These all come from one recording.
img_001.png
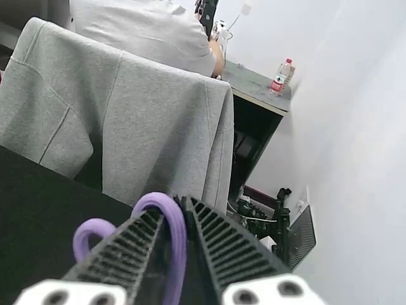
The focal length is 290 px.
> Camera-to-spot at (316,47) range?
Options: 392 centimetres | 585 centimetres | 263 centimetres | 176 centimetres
176 centimetres
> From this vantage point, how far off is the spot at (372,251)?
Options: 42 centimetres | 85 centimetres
85 centimetres
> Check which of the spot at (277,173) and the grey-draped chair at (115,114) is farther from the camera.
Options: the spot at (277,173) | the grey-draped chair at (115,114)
the spot at (277,173)
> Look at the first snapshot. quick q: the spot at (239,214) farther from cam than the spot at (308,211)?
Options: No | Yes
Yes
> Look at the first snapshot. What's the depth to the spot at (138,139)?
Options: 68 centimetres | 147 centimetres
68 centimetres
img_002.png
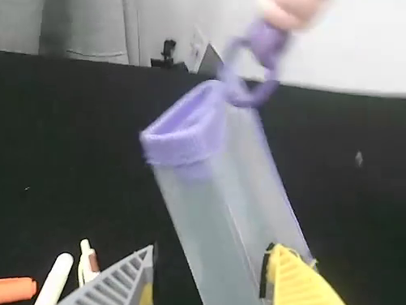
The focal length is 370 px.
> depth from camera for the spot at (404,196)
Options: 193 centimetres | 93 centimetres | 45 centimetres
45 centimetres
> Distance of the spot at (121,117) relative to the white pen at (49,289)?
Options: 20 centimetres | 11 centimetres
20 centimetres
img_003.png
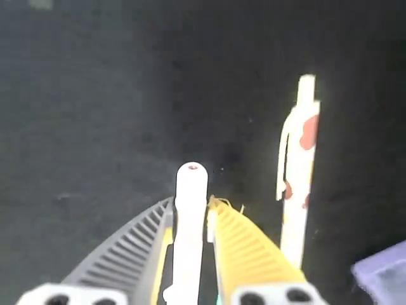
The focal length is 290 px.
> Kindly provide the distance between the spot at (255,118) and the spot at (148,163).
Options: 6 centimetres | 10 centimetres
6 centimetres
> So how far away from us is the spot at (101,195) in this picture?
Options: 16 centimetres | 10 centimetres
16 centimetres
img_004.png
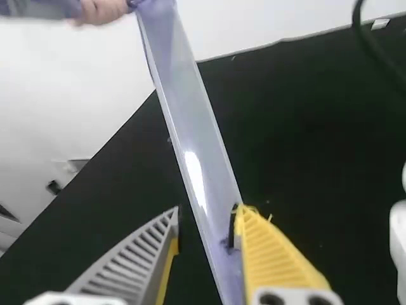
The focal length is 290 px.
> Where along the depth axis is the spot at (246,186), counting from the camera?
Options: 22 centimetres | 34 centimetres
34 centimetres
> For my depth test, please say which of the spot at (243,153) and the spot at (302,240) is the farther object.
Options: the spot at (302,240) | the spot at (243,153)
the spot at (243,153)
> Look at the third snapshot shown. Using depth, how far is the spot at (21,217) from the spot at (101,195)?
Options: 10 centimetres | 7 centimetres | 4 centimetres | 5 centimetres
5 centimetres
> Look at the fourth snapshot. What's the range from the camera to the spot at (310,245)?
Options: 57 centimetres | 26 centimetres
26 centimetres
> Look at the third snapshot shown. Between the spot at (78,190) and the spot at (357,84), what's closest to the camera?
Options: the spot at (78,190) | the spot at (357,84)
the spot at (357,84)
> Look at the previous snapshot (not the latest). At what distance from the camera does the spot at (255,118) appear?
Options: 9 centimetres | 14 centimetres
14 centimetres
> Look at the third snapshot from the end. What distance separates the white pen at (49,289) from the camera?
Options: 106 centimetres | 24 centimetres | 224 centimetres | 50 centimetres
24 centimetres
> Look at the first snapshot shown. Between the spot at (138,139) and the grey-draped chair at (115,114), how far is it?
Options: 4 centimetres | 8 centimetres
8 centimetres
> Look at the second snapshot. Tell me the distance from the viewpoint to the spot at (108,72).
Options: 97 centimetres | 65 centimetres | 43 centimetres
43 centimetres
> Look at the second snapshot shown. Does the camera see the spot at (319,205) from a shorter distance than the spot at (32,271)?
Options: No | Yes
No
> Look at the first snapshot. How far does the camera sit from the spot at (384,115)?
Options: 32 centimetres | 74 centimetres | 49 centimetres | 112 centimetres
112 centimetres
